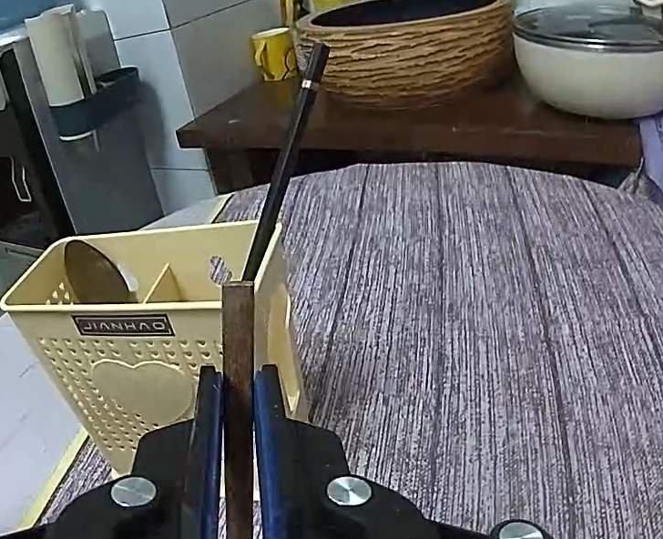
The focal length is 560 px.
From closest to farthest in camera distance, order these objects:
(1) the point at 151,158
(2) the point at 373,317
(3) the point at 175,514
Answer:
(3) the point at 175,514
(2) the point at 373,317
(1) the point at 151,158

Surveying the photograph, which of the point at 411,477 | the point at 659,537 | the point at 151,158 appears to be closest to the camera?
the point at 659,537

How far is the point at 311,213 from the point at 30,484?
39.7 cm

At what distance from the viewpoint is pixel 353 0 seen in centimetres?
112.7

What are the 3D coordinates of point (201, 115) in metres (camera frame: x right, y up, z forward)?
(-0.249, 0.302, 1.046)

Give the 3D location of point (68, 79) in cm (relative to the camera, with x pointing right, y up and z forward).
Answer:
(-44.0, 32.5, 84.1)

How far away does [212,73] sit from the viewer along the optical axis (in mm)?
1071

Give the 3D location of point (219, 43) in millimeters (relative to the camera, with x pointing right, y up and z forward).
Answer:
(-221, 465, 1070)

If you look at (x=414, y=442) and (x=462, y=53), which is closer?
(x=414, y=442)

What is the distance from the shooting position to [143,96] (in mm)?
1064

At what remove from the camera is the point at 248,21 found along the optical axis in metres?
1.143

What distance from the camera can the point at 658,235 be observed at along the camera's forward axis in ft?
1.549

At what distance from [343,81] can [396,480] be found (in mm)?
682

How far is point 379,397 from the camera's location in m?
0.381

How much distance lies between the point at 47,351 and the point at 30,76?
2.580 feet

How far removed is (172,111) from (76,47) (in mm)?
262

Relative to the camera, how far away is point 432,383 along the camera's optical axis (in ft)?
1.256

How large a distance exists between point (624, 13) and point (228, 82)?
2.578ft

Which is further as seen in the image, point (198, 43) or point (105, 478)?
point (198, 43)

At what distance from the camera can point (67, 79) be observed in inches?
33.08

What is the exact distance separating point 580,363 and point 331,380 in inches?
7.16

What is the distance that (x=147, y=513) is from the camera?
72 millimetres

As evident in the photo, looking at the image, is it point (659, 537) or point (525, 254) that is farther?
point (525, 254)
